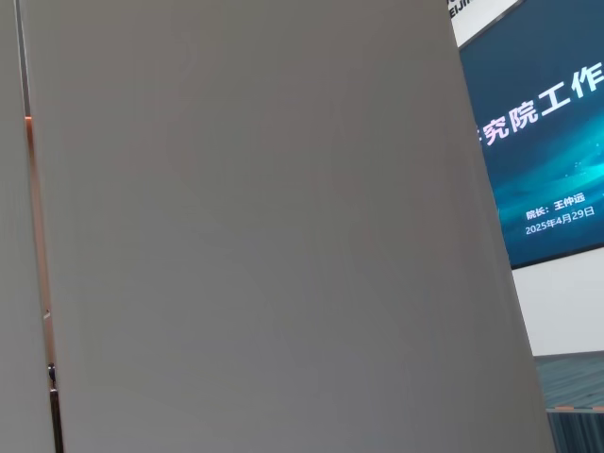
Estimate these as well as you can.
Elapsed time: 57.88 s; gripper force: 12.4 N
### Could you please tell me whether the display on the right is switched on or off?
Switched on

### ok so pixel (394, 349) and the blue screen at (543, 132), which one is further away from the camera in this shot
The blue screen at (543, 132).

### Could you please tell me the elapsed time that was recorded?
The elapsed time was 57.88 s.

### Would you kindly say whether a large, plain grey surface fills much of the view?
Yes, it does

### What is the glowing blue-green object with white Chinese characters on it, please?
A display screen

